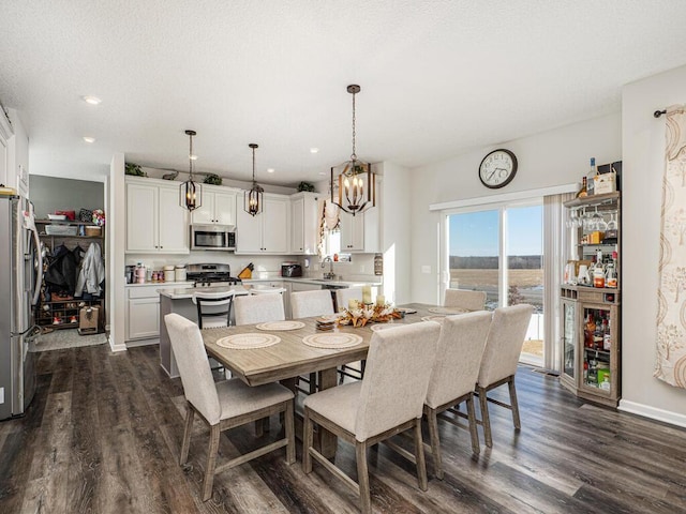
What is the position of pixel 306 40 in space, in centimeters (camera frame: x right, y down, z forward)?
(-24, -139, 236)

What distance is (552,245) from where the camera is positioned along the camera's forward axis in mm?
3959

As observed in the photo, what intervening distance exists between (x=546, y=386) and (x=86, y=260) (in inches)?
274

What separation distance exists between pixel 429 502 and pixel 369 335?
947mm

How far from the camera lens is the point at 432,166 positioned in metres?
5.30

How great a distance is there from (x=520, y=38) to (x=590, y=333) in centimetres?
254

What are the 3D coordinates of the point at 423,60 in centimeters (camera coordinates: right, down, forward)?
(57, -139, 261)

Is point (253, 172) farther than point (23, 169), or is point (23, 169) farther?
point (253, 172)

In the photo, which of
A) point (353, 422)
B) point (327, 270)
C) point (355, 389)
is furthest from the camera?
point (327, 270)

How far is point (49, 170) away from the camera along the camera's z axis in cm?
578

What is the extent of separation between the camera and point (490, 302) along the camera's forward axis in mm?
4680

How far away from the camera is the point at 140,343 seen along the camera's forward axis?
5211 mm

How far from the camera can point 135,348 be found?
5035 millimetres

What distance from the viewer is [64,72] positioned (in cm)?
274

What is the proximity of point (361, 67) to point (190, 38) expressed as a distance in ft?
3.82

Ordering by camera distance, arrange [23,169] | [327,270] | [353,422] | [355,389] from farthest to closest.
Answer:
[327,270], [23,169], [355,389], [353,422]

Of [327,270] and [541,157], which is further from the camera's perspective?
[327,270]

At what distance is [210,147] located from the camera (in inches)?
182

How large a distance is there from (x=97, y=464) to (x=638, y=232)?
13.7 feet

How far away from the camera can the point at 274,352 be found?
2.00 m

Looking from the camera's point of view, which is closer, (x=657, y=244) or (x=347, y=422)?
(x=347, y=422)

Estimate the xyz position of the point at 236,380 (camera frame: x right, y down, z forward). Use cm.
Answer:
(-68, 79, 236)

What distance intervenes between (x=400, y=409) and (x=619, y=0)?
2496 millimetres
